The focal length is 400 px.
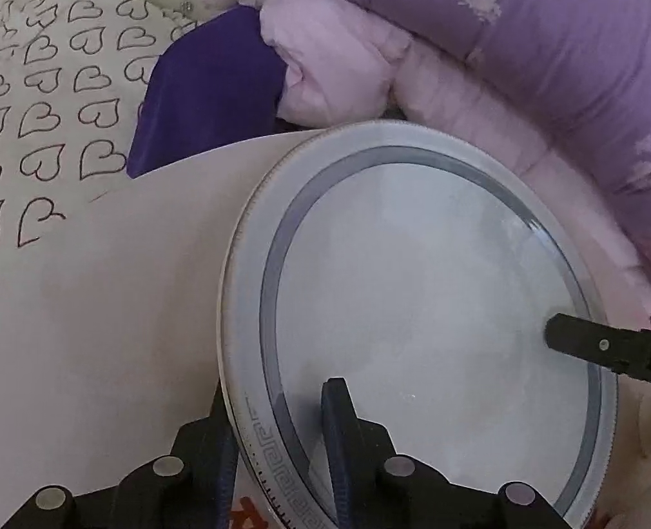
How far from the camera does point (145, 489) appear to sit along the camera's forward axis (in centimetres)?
6.1

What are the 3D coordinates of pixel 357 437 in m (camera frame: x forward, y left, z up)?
(0.085, -0.008, -0.038)

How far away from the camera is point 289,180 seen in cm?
12.1

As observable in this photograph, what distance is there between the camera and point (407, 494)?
0.064m

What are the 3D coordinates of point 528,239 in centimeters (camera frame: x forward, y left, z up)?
(17.5, -9.5, 1.2)

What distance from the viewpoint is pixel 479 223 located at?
0.559ft

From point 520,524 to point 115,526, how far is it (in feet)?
0.228

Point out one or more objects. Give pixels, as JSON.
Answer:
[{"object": "pink round table", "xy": [72, 327]}, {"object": "round pale blue plate", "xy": [419, 301]}]

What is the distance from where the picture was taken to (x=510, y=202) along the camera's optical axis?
0.173 metres

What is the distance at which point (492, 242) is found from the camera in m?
0.172

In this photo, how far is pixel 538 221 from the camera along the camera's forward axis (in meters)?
0.175

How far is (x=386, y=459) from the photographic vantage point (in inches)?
2.97

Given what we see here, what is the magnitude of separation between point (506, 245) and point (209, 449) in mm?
151
